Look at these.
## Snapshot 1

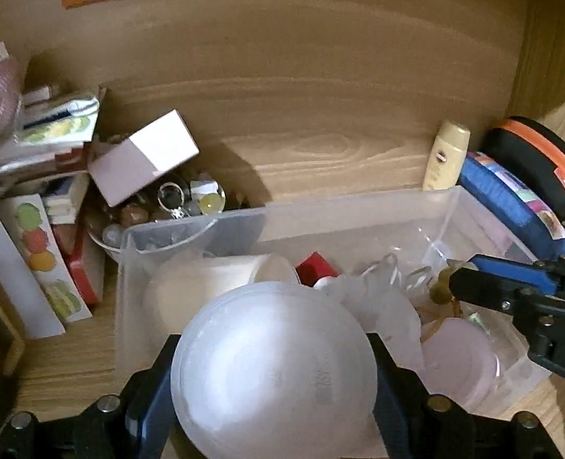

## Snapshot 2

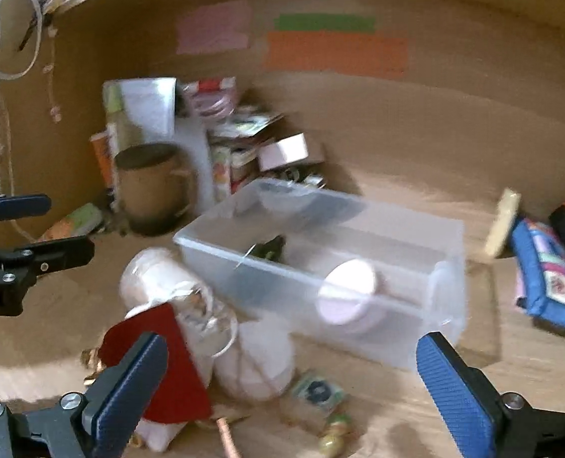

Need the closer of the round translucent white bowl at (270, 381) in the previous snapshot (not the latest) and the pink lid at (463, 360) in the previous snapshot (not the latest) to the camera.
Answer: the round translucent white bowl
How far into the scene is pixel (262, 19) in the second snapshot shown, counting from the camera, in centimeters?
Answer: about 39.6 cm
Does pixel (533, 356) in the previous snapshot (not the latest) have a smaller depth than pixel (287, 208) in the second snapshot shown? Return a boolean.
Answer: true
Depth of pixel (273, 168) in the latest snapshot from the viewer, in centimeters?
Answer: about 43.4 cm
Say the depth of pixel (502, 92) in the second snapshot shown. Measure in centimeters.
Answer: about 30.7 cm
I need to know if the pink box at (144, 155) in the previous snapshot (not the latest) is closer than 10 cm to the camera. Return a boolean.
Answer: false
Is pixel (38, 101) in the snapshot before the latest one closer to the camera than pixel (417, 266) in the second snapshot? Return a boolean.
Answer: true
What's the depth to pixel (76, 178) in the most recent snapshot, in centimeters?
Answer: about 43.2 cm
